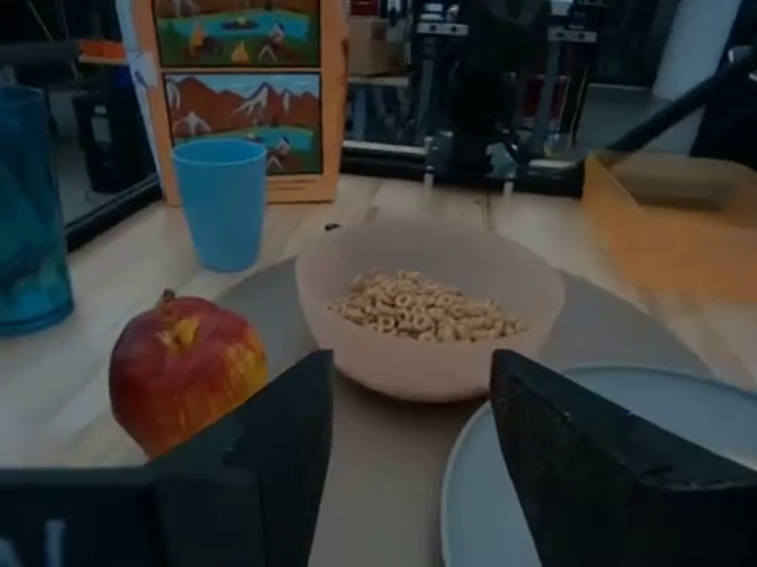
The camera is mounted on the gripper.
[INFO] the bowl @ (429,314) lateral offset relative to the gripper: right 1.0 inches
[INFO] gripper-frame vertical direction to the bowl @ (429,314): down
